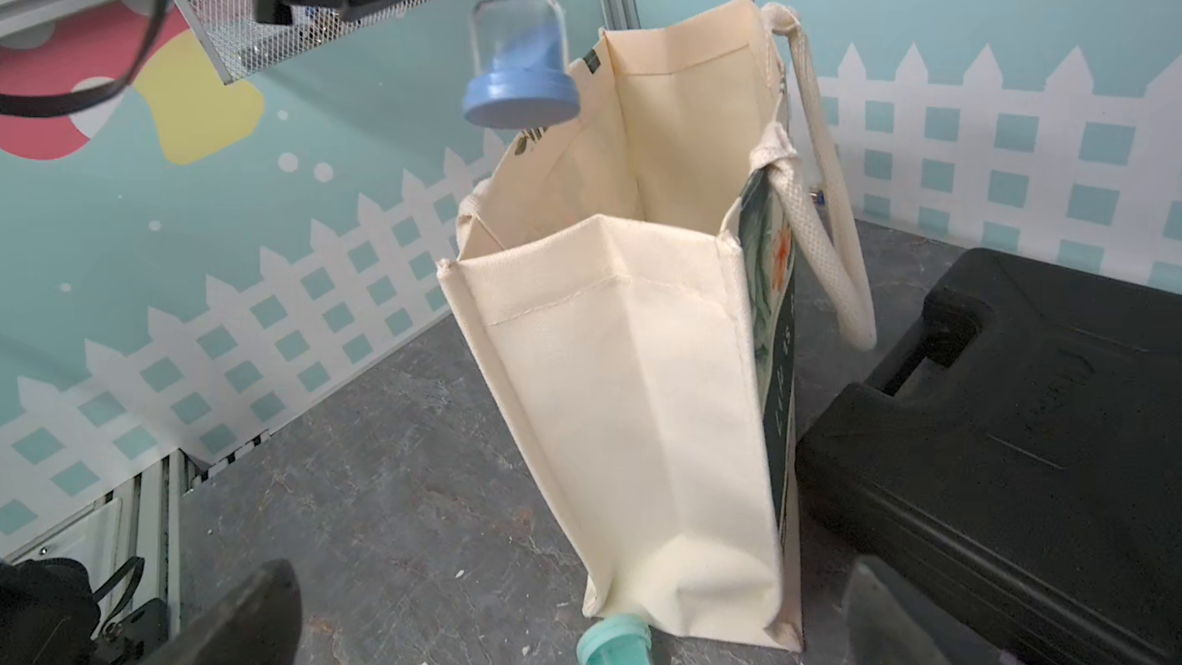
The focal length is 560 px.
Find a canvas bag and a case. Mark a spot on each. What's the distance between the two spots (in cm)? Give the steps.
Canvas bag: at (619, 406), depth ≈ 26.8 cm
Case: at (1086, 423), depth ≈ 27.5 cm
Difference in the image plane ≈ 23.0 cm
Depth difference = 27.5 - 26.8 = 0.7 cm
Distance = sqrt(difference in the image plane^2 + depth difference^2) = sqrt(23.0^2 + 0.7^2) = 23.0 cm
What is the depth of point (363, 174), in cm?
69.0
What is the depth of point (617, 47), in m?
0.40
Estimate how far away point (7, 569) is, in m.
0.33
